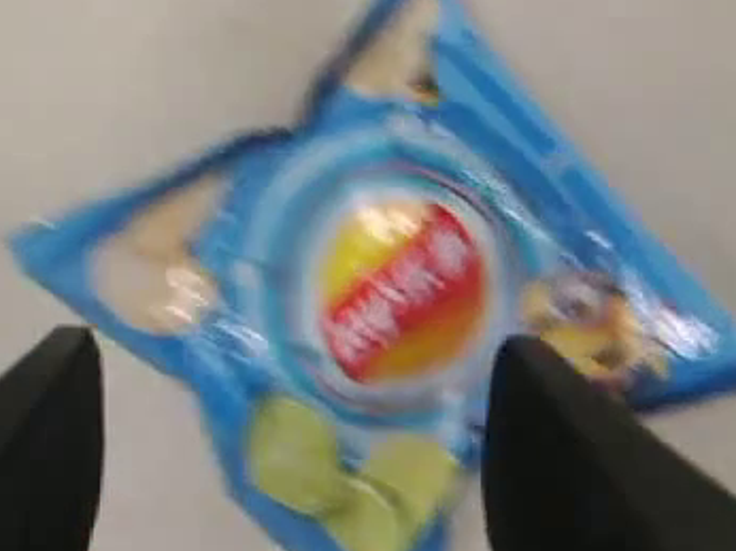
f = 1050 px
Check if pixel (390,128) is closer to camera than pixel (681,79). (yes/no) yes
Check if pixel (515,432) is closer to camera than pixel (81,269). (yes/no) yes
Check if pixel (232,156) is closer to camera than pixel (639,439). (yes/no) no
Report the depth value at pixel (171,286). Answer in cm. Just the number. 23.1
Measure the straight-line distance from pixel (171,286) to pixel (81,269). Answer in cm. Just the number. 2.2
